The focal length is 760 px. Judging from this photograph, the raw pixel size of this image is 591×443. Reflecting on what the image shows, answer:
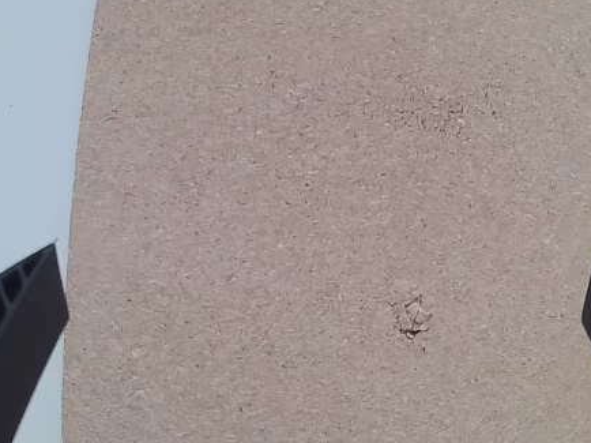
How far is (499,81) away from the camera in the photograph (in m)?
0.26

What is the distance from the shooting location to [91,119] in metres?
0.26

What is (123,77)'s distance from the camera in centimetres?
26.2

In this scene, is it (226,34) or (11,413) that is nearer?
(11,413)

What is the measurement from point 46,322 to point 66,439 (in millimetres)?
140

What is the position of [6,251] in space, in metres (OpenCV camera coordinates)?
(-0.107, 0.012, 0.257)

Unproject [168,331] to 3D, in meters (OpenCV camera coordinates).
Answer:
(-0.044, 0.038, 0.251)

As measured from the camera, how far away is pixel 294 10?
0.26m

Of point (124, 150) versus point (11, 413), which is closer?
point (11, 413)

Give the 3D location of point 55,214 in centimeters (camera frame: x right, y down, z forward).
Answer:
(-8.7, -0.2, 25.8)

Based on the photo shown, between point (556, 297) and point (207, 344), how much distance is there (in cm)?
12.2

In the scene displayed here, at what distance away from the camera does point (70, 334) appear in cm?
25.2

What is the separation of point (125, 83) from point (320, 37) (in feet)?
0.24

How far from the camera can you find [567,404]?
246 mm

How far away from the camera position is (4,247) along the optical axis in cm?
25.7

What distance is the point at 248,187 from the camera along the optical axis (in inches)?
10.08

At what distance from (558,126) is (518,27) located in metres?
0.04

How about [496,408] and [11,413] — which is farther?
[496,408]

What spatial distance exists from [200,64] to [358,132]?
2.41 inches

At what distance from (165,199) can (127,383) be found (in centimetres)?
6.5

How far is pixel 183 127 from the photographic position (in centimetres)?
25.9
